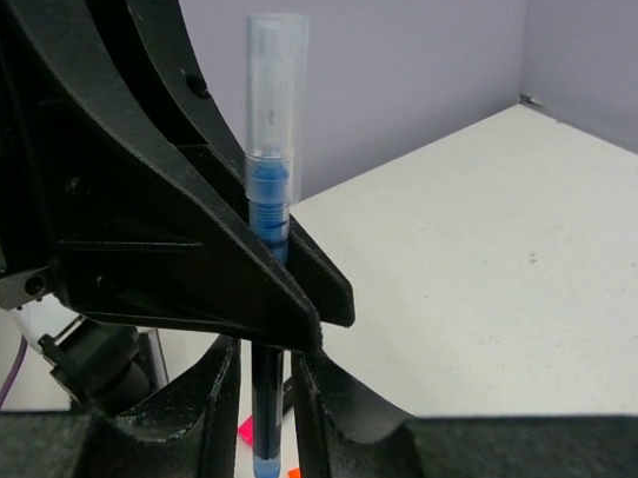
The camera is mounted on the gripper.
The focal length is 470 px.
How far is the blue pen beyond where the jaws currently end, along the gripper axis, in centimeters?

1.3

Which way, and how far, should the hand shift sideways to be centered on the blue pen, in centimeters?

0.3 to the right

